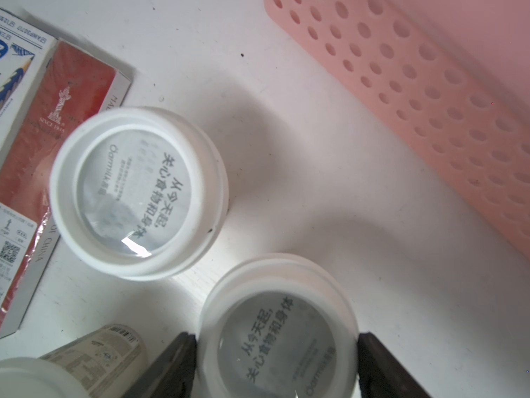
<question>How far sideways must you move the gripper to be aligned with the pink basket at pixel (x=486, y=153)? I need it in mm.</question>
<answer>Right 107 mm</answer>
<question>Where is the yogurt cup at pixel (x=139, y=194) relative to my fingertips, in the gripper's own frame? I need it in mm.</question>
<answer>Left 58 mm, up 47 mm, forward 32 mm</answer>
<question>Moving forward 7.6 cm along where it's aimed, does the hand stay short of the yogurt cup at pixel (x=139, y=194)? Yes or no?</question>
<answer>No</answer>
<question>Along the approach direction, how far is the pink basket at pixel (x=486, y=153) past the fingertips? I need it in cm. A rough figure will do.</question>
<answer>About 6 cm</answer>
